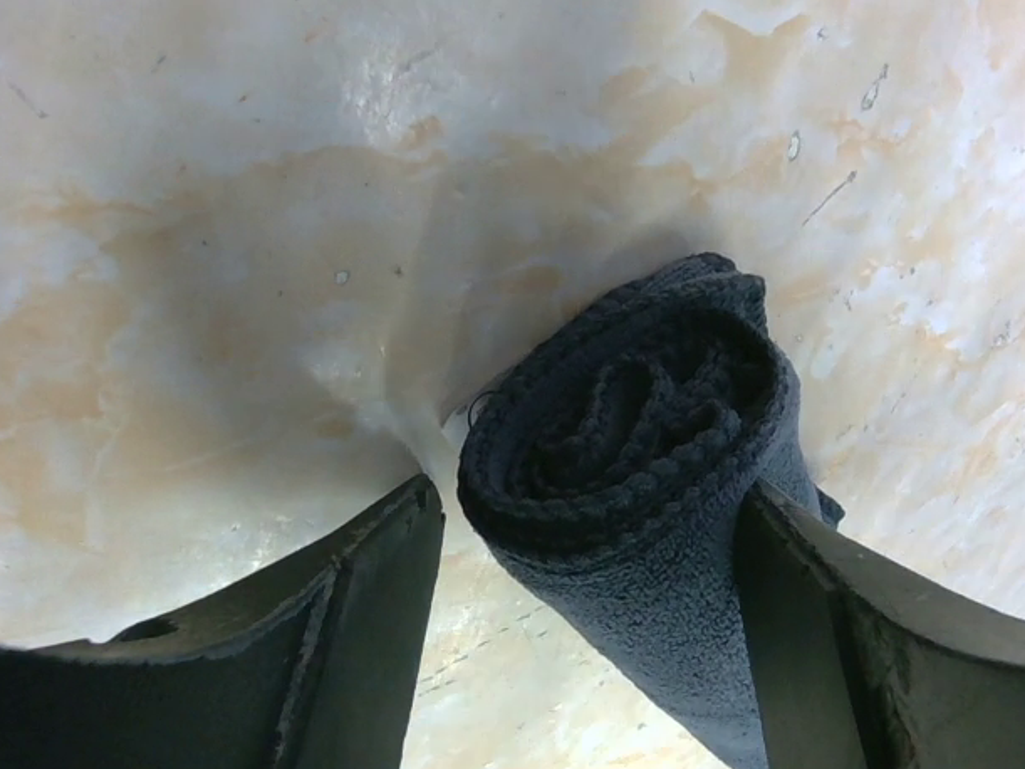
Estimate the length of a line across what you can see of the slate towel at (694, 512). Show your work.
Real size: about 6.3 cm
Endpoints: (584, 637), (799, 395)
Size in pixels = sqrt((799 - 584)^2 + (637 - 395)^2) = 324 px
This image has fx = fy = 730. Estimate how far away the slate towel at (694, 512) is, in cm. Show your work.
Distance = focal length * real size / size in pixels = 730 * 6.3 / 324 = 14.2 cm
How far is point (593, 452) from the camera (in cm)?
13.9
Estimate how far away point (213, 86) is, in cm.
9.4
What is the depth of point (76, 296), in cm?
9.7
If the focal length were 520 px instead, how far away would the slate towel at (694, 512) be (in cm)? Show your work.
Distance = focal length * real size / size in pixels = 520 * 6.3 / 324 = 10.1 cm
